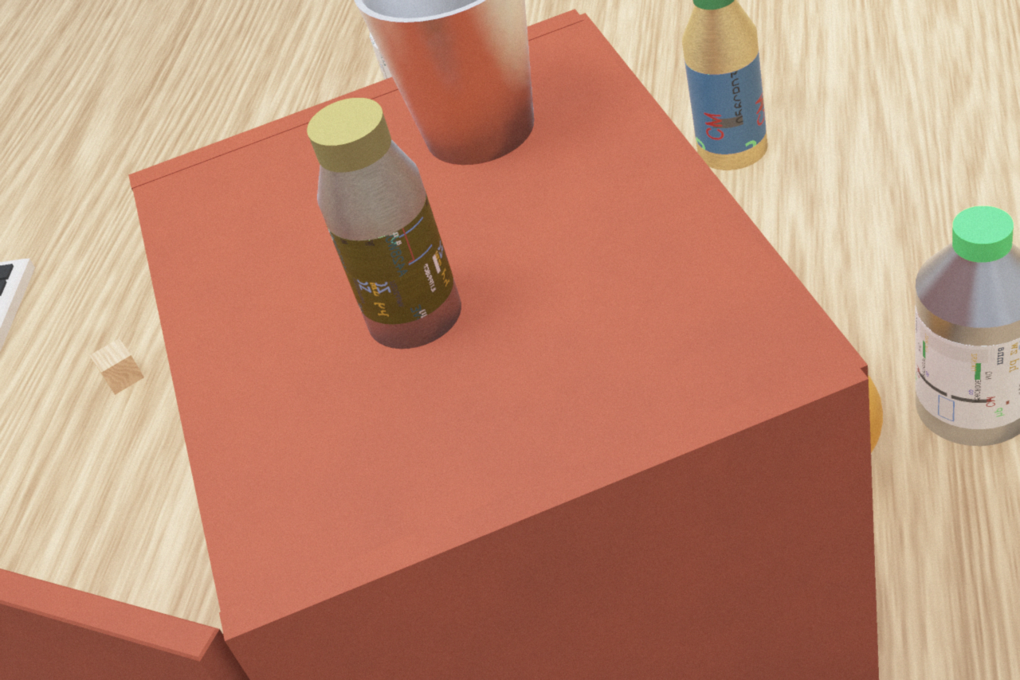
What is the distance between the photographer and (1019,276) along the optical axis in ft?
2.306

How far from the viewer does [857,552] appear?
1.902 feet

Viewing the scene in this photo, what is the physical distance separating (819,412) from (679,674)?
0.506 ft

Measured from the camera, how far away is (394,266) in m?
0.540

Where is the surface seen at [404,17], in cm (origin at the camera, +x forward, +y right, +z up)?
(65.2, -5.1, 15.7)

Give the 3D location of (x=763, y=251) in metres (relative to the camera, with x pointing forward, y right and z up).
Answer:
(0.569, 0.107, 0.038)

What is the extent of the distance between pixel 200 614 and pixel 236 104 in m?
0.549

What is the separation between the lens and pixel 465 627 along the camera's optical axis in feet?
1.719

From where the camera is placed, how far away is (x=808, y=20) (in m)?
1.106

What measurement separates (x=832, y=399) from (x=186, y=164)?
1.220 ft

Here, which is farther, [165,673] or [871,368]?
[871,368]

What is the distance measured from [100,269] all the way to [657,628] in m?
0.658

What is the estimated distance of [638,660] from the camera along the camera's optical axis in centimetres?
57.8

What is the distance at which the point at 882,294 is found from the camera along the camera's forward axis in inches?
34.27

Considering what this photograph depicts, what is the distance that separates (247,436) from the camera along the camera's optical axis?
55.5cm

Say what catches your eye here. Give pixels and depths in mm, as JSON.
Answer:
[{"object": "bottle", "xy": [970, 332], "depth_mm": 709}]

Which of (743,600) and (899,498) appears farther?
(899,498)
